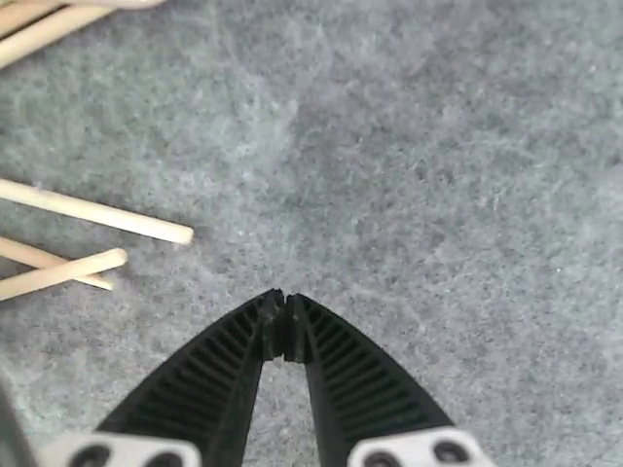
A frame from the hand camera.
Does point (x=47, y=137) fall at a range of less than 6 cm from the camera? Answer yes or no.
No
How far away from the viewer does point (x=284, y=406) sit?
15.7 cm
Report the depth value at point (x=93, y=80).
12.9 cm
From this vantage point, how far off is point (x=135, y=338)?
15.0 cm
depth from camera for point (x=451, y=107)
13.0 cm
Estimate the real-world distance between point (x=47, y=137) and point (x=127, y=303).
5.7 cm
